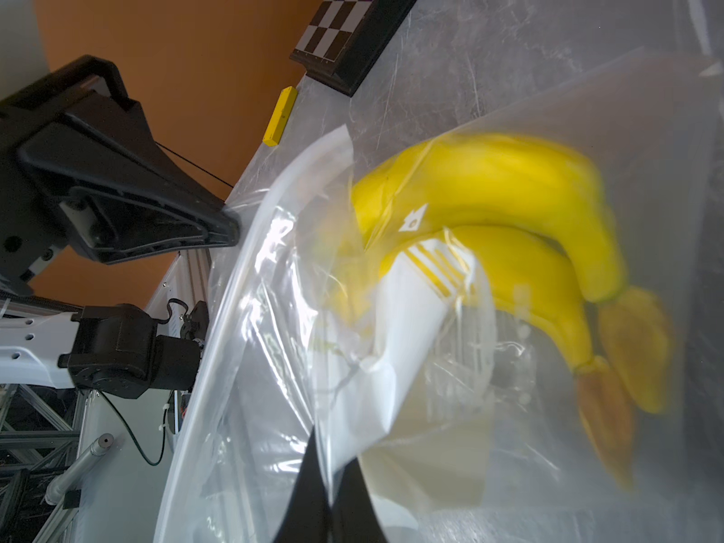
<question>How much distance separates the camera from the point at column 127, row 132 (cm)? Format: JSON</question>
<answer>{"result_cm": 12.0}</answer>
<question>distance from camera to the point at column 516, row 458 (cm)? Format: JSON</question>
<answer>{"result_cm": 17.3}</answer>
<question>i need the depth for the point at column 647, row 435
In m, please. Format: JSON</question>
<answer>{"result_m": 0.152}</answer>
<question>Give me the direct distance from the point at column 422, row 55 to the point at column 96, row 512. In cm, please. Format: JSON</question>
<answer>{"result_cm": 81.7}</answer>
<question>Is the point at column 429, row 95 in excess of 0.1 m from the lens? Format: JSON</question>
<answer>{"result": true}</answer>
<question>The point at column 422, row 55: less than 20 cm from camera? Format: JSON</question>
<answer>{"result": false}</answer>
